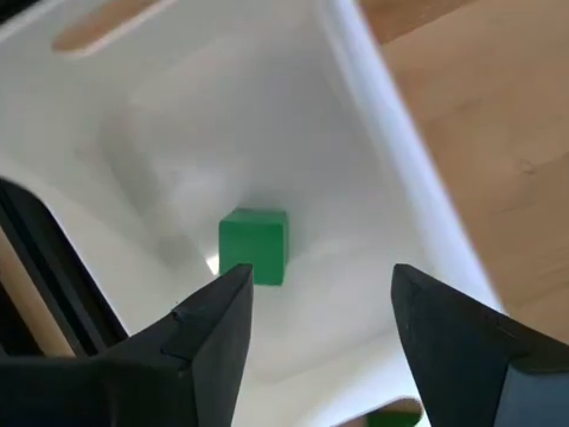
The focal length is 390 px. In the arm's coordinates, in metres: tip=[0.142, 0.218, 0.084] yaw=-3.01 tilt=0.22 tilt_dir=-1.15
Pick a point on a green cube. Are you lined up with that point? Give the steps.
Green cube: at (253, 230)
Spot straight below the gripper: (326, 228)
Error right in the image ~ -0.034 m
Error up in the image ~ 0.003 m
Image right, in the arm's axes = (cos(yaw), sin(yaw)) = (cos(-3.01), sin(-3.01)) = (-0.991, -0.131)
Image up, in the arm's axes = (-sin(yaw), cos(yaw)) = (0.131, -0.991)
Move = error right * image right + error up * image up = -0.034 * (-0.991, -0.131) + 0.003 * (0.131, -0.991) = (0.034, 0.001) m
New position = tip + move = (0.142, 0.218) + (0.034, 0.001) = (0.176, 0.219) m
Distance to move = sqrt(0.034**2 + 0.001**2) = 0.034 m
Lined up (within 0.02 m)? 0.034 >= 0.02, so no
